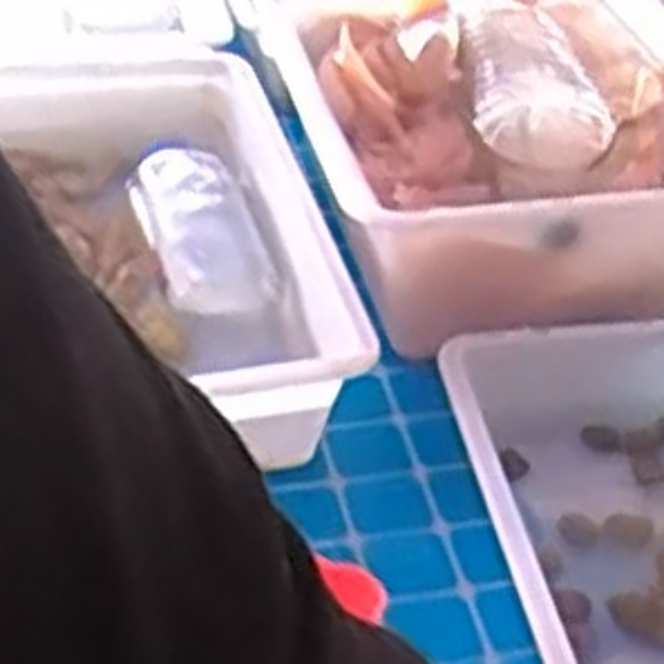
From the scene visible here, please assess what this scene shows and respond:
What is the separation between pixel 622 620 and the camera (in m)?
0.820

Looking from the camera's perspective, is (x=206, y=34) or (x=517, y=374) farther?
(x=206, y=34)

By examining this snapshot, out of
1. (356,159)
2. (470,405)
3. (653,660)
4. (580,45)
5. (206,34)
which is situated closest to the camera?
(653,660)

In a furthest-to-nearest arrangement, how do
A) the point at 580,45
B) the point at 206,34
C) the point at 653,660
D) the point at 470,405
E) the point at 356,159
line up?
the point at 206,34 → the point at 580,45 → the point at 356,159 → the point at 470,405 → the point at 653,660

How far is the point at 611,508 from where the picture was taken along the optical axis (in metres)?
0.910

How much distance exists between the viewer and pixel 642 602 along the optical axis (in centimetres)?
82.7

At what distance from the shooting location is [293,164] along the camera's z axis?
1107mm

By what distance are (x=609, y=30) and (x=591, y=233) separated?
0.280m

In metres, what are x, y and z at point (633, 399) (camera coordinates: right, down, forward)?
(0.197, 0.044, 0.985)

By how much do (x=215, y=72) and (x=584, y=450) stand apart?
46.5 cm

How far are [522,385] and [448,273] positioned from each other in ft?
0.325

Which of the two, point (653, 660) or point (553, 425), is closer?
point (653, 660)

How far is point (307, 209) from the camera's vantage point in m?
1.072

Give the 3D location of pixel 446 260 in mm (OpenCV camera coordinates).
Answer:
(75, -47, 1000)

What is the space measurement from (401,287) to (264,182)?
0.540ft

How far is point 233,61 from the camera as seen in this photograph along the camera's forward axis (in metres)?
1.215

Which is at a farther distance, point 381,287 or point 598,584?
point 381,287

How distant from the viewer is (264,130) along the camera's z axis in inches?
45.35

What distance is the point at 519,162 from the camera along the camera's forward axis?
1.019 m

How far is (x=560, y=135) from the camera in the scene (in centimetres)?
104.1

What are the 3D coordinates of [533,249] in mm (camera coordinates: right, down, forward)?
(133, -55, 1007)

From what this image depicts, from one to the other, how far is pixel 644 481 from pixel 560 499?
0.059 m

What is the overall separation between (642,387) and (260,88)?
394mm
